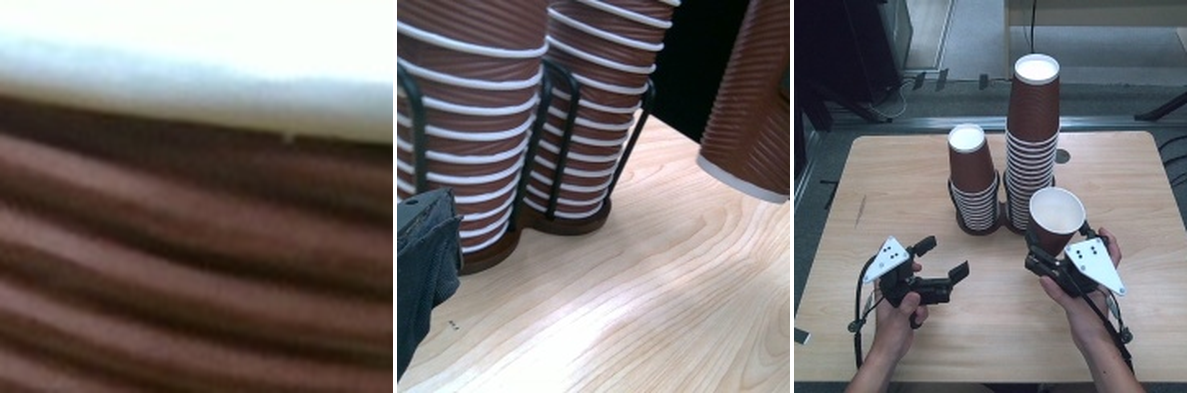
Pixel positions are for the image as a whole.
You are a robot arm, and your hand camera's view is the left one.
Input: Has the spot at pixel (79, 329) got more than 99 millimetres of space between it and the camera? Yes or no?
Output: No
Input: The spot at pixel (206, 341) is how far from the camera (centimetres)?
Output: 4.6 centimetres
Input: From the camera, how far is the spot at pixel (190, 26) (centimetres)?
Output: 4.1 centimetres
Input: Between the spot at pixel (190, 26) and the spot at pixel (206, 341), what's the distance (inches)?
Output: 0.6 inches
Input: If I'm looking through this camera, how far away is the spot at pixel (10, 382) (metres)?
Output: 0.045 metres
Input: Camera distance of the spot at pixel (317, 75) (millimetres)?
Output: 42 millimetres
